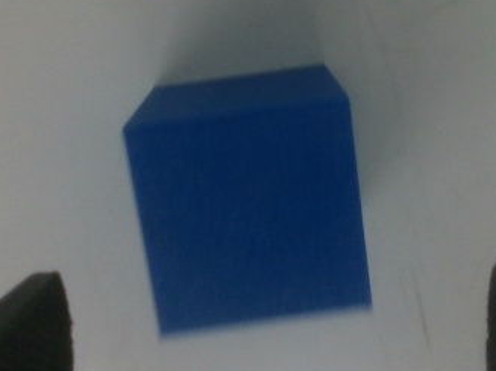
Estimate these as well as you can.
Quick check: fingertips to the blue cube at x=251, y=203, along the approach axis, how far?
Around 0.030 m to go.
